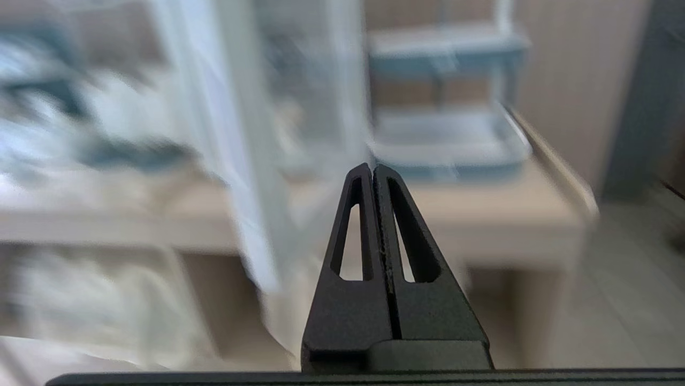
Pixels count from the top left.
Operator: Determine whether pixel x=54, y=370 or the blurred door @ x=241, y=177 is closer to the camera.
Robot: The blurred door @ x=241, y=177.
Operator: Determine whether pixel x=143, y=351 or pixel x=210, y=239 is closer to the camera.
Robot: Pixel x=210, y=239.
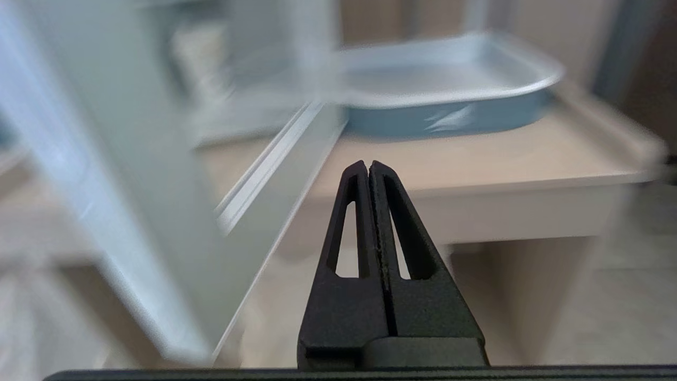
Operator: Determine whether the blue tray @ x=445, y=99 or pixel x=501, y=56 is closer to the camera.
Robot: The blue tray @ x=445, y=99.
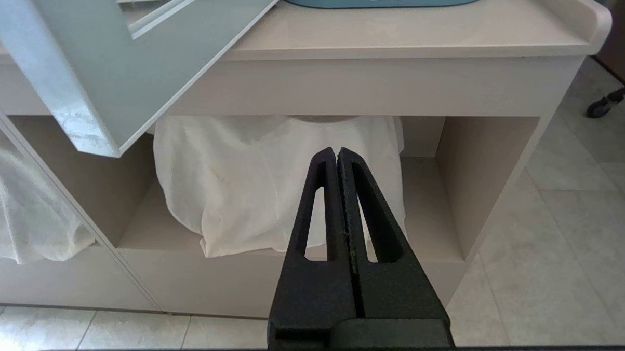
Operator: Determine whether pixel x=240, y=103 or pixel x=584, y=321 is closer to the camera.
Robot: Pixel x=240, y=103.
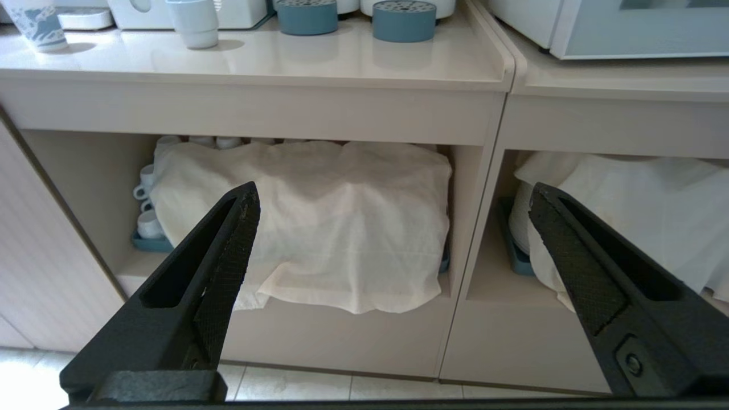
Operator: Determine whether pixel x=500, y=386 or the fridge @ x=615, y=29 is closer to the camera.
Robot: The fridge @ x=615, y=29.
